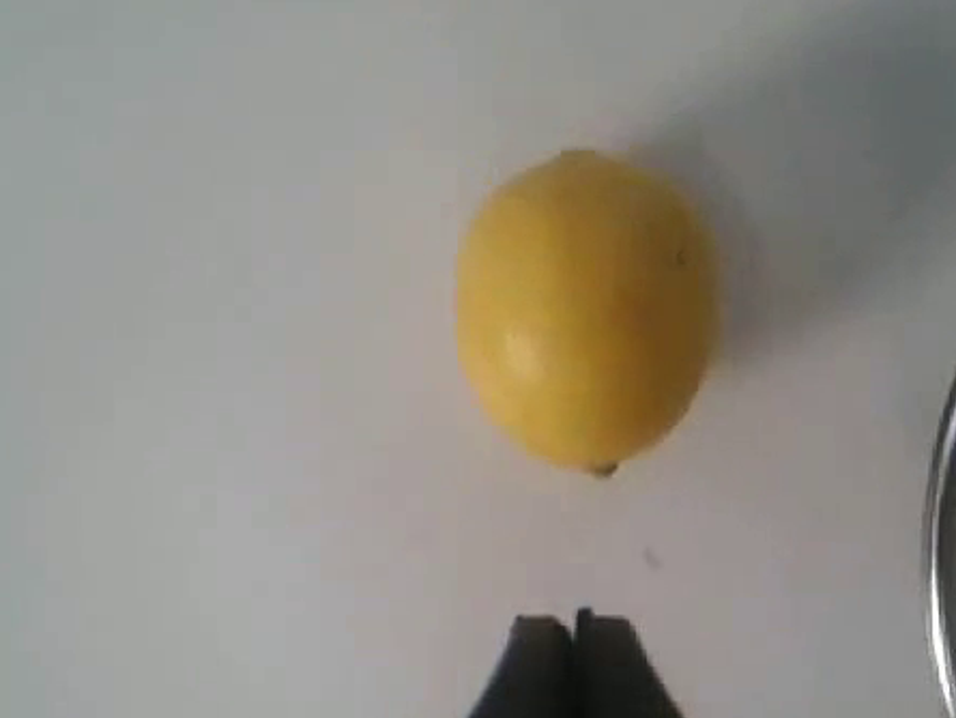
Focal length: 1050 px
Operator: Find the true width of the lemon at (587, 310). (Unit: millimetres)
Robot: Something like 55 mm.
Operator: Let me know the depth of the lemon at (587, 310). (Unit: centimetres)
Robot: The camera is 20.6 cm from the lemon at (587, 310).
